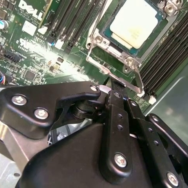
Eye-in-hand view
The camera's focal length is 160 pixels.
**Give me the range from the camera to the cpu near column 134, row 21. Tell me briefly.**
The cpu near column 134, row 21 is at a depth of 168mm.

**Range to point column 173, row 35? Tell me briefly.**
Point column 173, row 35 lies at roughly 181mm from the camera.

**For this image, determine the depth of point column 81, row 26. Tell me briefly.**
The z-distance from the camera to point column 81, row 26 is 178mm.

